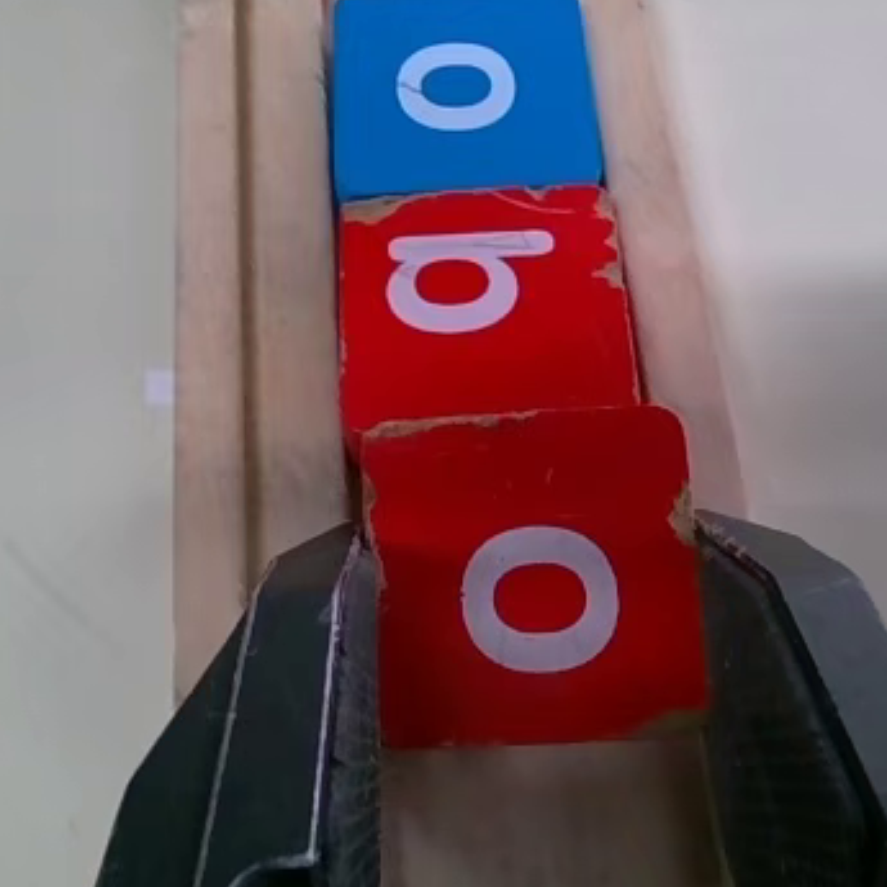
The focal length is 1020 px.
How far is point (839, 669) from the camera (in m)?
0.069
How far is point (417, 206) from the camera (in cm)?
11.2
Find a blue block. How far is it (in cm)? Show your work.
Pixel: (438, 55)
Opposite edges: (332, 97), (591, 80)
Span in the image = sqrt((591 - 332)^2 + (97 - 80)^2) = 260 px
Real span: about 3.1 cm
Depth = focal length * real span / span in the image = 1020 * 3.1 / 260 = 12.2 cm
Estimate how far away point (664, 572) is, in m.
0.093
